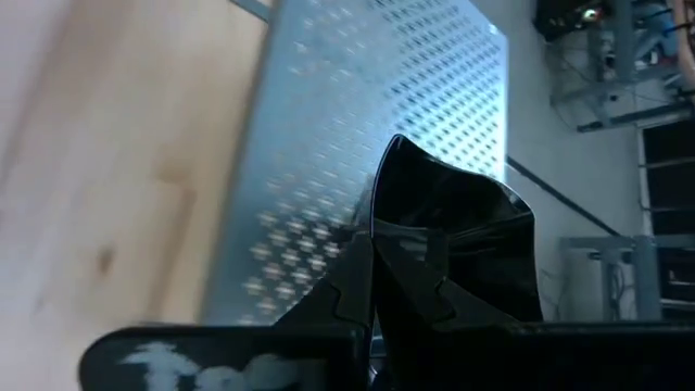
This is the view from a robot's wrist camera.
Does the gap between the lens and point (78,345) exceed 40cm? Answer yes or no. No.
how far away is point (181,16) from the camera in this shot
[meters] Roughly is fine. Roughly 0.31m.
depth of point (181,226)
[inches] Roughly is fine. Roughly 11in from the viewpoint.
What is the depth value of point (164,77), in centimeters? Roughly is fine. About 29cm.
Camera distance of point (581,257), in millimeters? Depth: 2559mm.
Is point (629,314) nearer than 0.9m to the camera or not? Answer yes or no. No.
